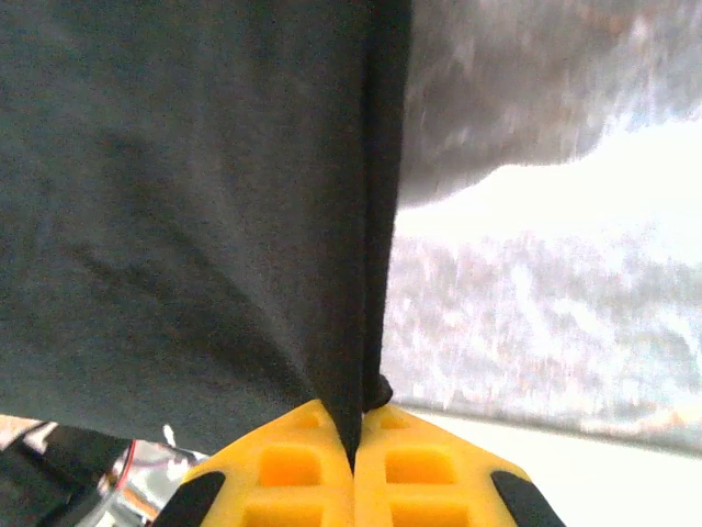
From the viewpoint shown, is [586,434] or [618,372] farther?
[586,434]

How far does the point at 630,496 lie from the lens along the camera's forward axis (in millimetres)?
178

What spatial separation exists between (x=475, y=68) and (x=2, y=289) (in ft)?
0.728

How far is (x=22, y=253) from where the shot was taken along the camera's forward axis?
0.631 ft

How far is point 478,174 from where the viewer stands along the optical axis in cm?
11.9

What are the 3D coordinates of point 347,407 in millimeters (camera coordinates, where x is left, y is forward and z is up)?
(2, 83, -29)

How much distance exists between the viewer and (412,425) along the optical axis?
0.077m

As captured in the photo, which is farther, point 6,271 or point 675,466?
point 6,271

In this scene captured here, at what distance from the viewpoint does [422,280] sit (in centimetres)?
15.4

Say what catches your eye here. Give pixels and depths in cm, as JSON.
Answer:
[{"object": "t-shirt", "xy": [177, 198], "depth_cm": 15.6}]

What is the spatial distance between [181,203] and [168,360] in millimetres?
71

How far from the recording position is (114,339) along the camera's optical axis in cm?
18.8

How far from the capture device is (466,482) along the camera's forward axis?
0.060m

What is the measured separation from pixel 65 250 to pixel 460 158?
0.174m

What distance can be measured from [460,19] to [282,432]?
96 mm

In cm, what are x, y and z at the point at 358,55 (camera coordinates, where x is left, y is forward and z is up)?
(-0.1, 10.1, 4.8)

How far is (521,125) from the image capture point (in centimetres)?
10.6

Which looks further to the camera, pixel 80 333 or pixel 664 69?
pixel 80 333
